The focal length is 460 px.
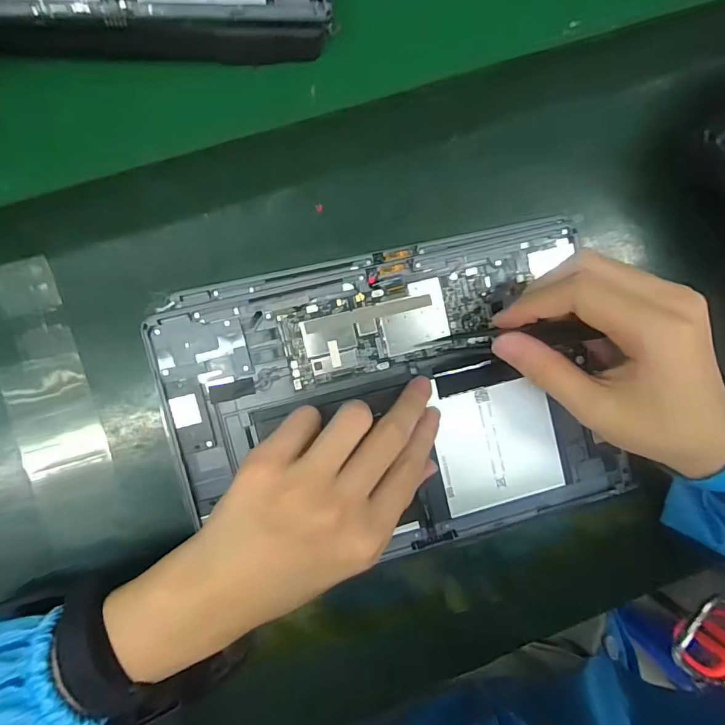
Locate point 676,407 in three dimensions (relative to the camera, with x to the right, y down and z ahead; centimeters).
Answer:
(14.8, 2.1, 21.6)

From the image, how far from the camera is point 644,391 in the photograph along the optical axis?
21.3cm

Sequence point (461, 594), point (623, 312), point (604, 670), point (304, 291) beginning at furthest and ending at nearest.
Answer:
1. point (461, 594)
2. point (604, 670)
3. point (304, 291)
4. point (623, 312)

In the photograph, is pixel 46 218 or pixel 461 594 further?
pixel 461 594

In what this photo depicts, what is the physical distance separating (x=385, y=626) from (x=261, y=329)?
1.043 ft

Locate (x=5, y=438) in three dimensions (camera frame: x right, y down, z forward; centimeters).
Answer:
(-22.2, 4.7, 28.4)

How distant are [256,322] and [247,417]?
0.174 feet

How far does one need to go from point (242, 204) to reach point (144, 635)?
247mm

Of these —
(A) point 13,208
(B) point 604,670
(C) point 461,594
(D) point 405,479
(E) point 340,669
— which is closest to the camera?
(D) point 405,479

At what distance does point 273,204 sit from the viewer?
29.9cm

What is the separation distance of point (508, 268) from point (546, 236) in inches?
1.21

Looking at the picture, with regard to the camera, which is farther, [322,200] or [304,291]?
[322,200]

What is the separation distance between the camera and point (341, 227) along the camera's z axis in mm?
308

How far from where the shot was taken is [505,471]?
0.273 m

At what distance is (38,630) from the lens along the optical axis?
23.0cm

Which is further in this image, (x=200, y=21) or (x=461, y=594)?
(x=461, y=594)

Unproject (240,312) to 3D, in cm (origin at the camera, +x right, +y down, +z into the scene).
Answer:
(-6.7, -2.8, 25.1)

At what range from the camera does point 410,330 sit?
10.36 inches

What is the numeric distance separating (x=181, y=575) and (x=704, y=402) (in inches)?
10.42

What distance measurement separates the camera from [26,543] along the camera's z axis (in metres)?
0.282

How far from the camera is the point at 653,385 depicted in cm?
21.1

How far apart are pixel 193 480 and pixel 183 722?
0.183 meters

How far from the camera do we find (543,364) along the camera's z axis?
0.749 ft
